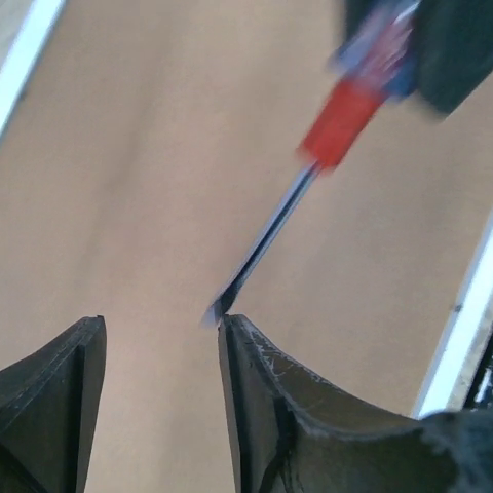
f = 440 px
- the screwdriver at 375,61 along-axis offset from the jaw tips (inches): 0.5
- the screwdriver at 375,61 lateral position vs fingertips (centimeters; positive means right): 4.9
